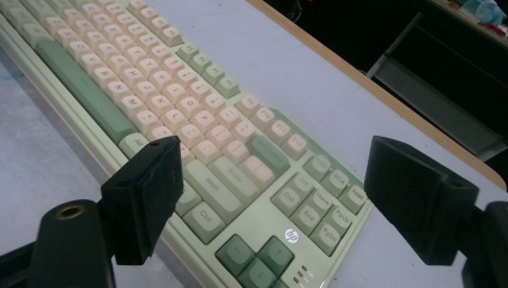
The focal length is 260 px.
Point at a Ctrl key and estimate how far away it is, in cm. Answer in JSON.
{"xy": [204, 221], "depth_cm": 16.3}
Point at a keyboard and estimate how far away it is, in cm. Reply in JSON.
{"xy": [267, 220], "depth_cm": 18.4}
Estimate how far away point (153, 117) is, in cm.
20.1
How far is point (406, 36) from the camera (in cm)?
140.0
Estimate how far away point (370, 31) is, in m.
1.516
